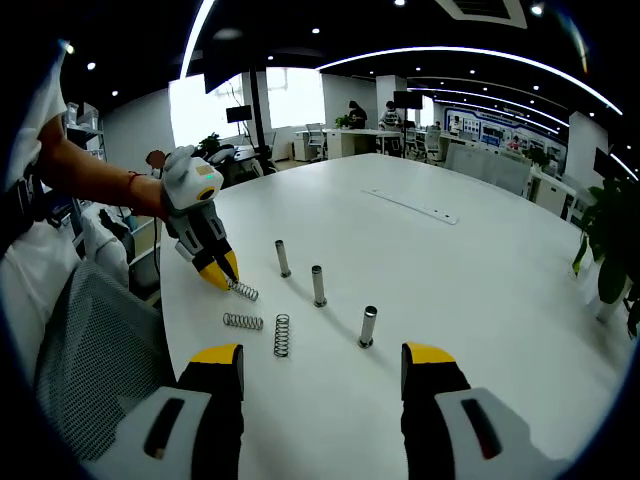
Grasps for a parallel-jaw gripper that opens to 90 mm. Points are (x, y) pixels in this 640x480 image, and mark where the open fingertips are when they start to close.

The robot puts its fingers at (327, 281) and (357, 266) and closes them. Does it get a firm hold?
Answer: No

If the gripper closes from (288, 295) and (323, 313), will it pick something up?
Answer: No

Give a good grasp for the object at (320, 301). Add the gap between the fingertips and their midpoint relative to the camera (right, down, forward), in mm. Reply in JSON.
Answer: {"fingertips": [[311, 297], [325, 279]], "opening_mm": 33, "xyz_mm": [-6, 49, 252]}

